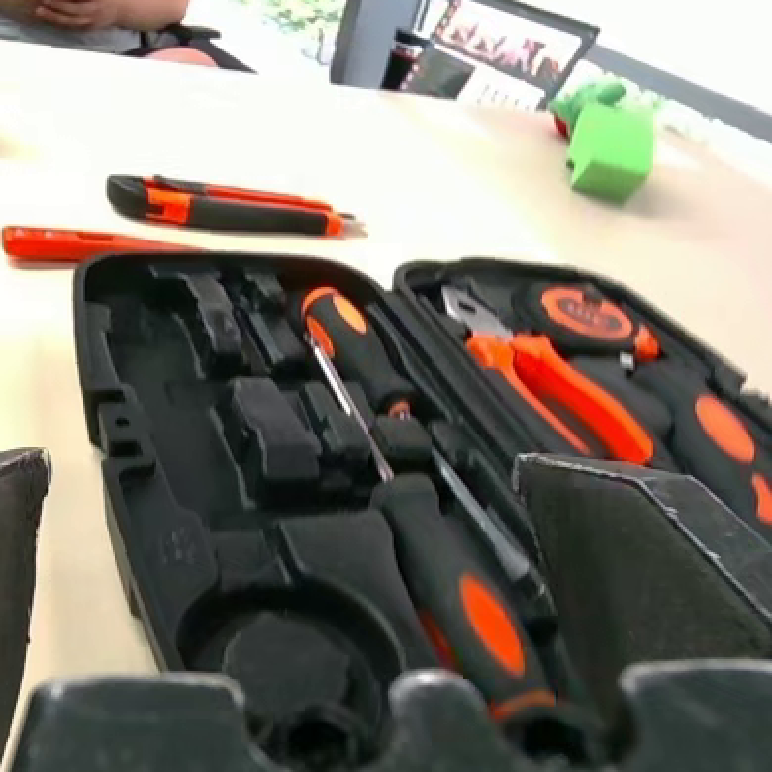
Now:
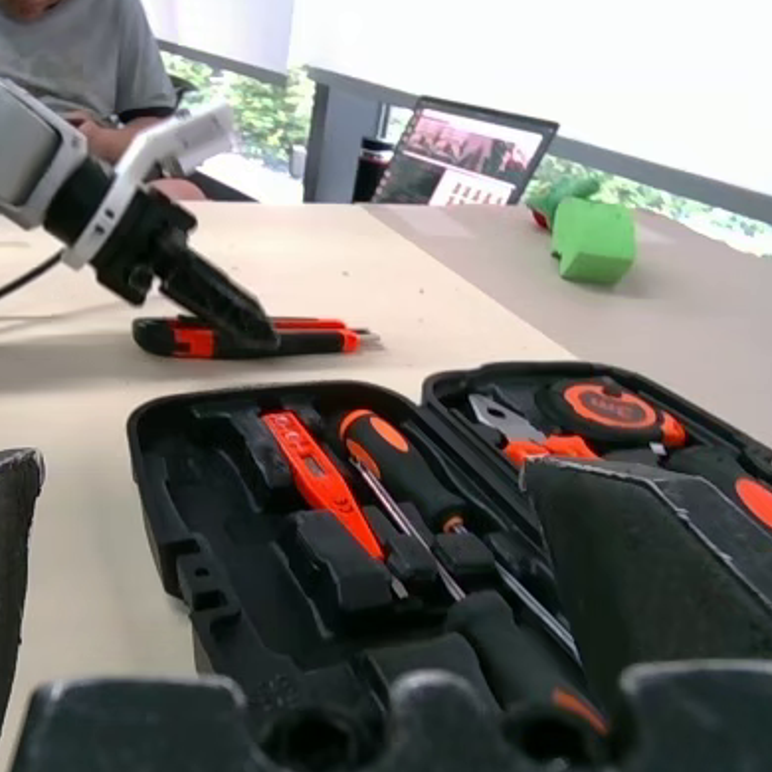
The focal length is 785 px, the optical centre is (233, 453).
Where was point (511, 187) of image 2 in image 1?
[541, 93]
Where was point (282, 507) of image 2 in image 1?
[224, 374]
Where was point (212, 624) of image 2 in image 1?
[122, 472]
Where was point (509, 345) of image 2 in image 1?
[500, 247]
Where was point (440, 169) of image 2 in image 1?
[470, 67]
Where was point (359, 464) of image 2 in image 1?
[312, 340]
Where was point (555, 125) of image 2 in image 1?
[595, 30]
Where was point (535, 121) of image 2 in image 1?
[575, 23]
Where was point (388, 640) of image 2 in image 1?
[308, 512]
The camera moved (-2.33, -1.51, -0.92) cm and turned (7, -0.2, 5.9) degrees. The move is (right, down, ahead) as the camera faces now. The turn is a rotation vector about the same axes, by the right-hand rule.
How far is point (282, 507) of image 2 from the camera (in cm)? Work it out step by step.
In image 1: (224, 374)
Lens distortion: small
Corrected for the turn = (224, 374) rotated by (-7, 0.2, -5.9) degrees = (224, 471)
Shift in x = 224 − 282 = -58 px
Pixels from centre = 224 − 233 = -9 px
Depth = (focal length × move right − pixels from centre × move ahead) ÷ shift = (785 × (-2.33) − (-9) × (-0.92)) ÷ (-58) = (-1829.05 − 8.28) ÷ (-58) = -1837.33 ÷ (-58) = 31.7 cm
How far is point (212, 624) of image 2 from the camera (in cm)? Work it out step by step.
In image 1: (122, 472)
Lens distortion: small
Corrected for the turn = (122, 472) rotated by (-7, 0.2, -5.9) degrees = (131, 580)
Shift in x = 131 − 212 = -81 px
Pixels from centre = 131 − 233 = -102 px
Depth = (focal length × move right − pixels from centre × move ahead) ÷ shift = (785 × (-2.33) − (-102) × (-0.92)) ÷ (-81) = (-1829.05 − 93.84) ÷ (-81) = -1922.89 ÷ (-81) = 23.7 cm
